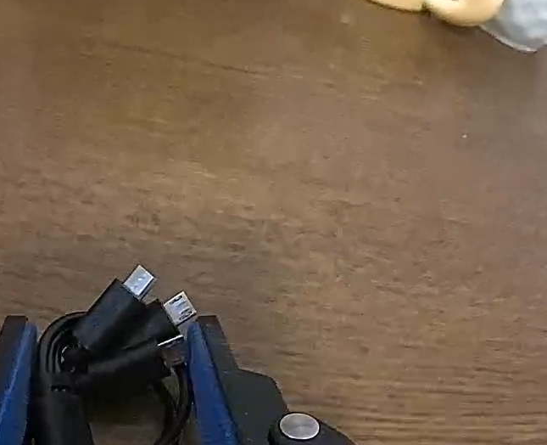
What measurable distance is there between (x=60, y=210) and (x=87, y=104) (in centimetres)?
5.7

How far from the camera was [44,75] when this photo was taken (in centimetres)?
20.1

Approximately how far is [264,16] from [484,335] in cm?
20.2

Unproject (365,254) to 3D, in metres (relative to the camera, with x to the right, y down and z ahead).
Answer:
(0.033, 0.011, 0.183)

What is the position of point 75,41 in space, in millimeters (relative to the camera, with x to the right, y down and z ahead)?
(-91, -86, 223)

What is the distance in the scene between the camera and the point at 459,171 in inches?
9.09

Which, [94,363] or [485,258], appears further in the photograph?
[485,258]

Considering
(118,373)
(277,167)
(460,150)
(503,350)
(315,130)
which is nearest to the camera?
(118,373)

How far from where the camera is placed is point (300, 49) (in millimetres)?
264

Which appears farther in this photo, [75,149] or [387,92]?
[387,92]

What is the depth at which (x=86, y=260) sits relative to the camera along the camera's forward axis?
15.0cm

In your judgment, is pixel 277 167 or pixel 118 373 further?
pixel 277 167

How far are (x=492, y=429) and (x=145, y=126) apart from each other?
16.7 cm

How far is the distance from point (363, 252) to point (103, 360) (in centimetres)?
10.1

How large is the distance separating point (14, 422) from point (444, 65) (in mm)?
294

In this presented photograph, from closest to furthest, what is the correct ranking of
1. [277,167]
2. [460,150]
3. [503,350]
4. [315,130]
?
[503,350], [277,167], [315,130], [460,150]

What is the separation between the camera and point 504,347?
0.571 ft

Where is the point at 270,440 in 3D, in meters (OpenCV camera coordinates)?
(0.001, 0.035, 0.080)

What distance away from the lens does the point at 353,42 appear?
0.934 feet

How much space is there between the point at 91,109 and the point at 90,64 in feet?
0.107

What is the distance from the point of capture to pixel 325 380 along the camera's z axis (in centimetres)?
14.8

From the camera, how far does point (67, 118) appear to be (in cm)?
18.7

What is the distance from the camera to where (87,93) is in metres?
0.200
